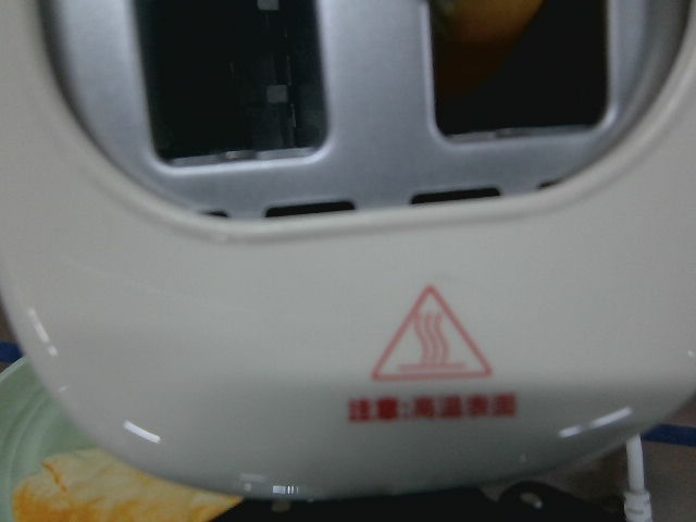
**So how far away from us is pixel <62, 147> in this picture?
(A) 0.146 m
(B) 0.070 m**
(B)

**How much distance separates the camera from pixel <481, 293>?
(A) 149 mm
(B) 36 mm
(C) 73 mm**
(C)

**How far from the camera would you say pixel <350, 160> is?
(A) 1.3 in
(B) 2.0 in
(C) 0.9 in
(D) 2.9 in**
(D)

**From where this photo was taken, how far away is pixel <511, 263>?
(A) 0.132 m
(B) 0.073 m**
(B)

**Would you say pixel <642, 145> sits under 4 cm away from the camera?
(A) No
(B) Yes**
(A)

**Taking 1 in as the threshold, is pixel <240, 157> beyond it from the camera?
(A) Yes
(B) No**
(A)

